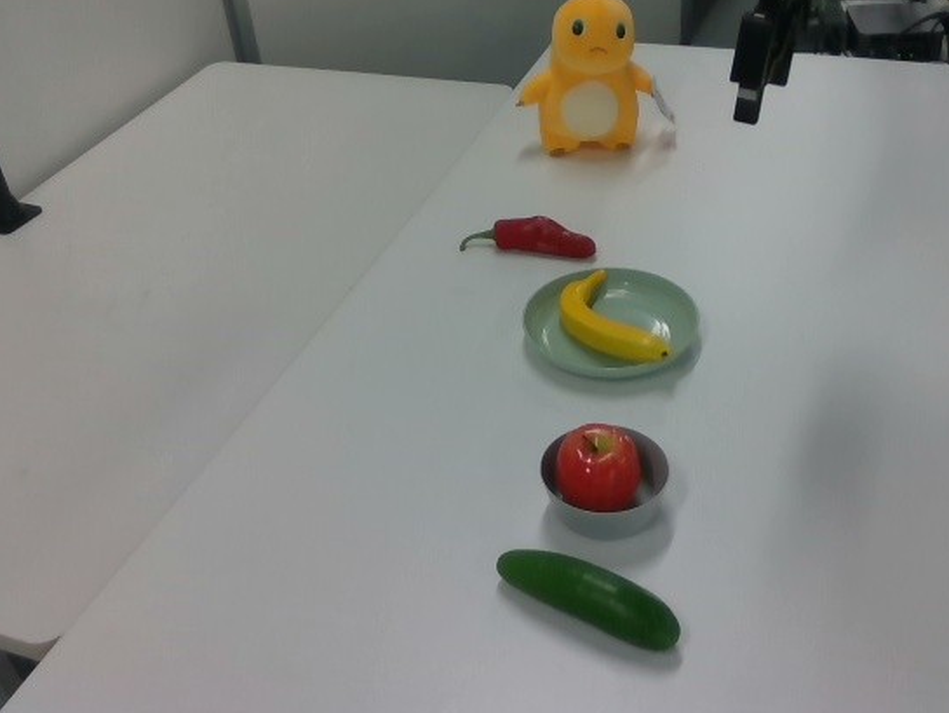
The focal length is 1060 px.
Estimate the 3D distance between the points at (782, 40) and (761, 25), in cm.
4.5
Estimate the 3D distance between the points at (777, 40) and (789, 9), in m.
0.033
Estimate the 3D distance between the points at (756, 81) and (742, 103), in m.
0.039
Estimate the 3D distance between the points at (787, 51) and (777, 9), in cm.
10.5
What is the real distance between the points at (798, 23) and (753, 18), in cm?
8.8
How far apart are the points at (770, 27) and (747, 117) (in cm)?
9.0
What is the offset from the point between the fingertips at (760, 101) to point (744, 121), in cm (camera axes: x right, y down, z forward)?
-2.3, 2.5, -3.5
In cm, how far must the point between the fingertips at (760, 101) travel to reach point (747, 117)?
5.7
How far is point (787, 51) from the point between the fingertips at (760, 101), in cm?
5.7
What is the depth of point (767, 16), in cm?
89.8
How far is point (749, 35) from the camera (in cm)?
89.4
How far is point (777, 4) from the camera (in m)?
0.902
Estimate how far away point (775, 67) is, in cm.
101.6
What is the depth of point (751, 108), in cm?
94.3
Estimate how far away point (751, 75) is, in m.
0.911
